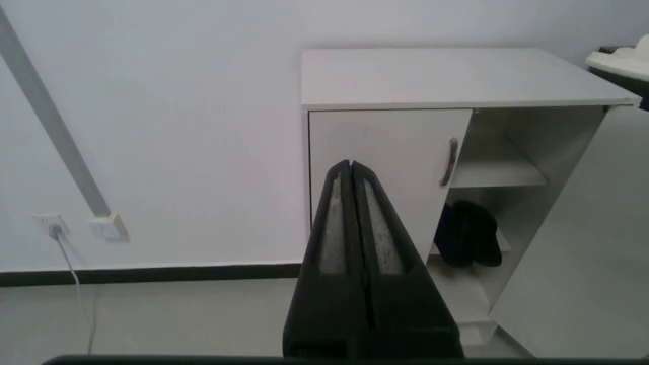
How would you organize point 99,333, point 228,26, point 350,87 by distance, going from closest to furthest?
point 350,87, point 228,26, point 99,333

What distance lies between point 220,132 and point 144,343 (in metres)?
0.651

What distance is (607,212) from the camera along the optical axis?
0.554 meters

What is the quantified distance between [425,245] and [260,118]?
1.454 feet

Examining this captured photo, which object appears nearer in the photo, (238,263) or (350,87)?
(350,87)

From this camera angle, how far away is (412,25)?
0.649 metres

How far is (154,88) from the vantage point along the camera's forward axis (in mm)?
693

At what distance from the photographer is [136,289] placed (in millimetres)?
1053

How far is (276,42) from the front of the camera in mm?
652

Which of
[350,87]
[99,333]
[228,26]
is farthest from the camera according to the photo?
[99,333]

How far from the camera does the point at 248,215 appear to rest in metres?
0.924

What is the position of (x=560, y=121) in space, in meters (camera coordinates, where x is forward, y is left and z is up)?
(0.615, -0.438, 0.120)

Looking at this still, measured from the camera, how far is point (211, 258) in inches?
40.33

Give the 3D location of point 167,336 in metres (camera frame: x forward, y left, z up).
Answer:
(0.950, 0.446, -0.430)

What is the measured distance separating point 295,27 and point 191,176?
440mm

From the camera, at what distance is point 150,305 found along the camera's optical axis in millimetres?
1014

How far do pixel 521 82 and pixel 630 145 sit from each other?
0.183m

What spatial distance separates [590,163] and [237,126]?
67.6cm

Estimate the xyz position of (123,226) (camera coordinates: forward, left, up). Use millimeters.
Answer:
(925, 558, -113)

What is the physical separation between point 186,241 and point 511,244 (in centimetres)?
86.5

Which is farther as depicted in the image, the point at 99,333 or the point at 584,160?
the point at 99,333

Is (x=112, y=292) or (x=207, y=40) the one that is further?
(x=112, y=292)

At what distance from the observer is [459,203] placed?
0.870 m
